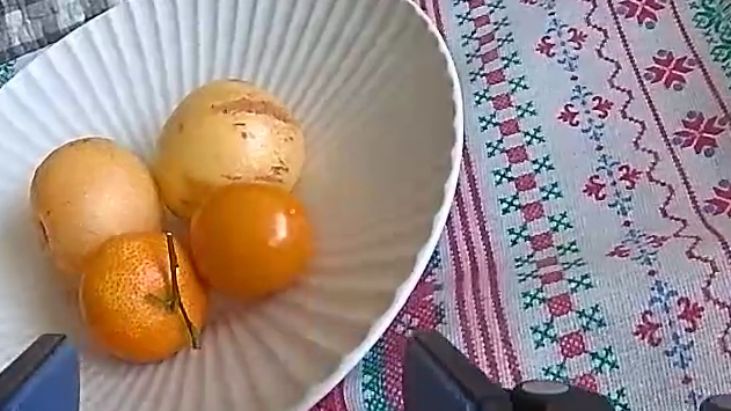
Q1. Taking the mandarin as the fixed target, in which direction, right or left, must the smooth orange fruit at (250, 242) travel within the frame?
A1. left

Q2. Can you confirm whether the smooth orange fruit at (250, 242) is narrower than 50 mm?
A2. Yes.

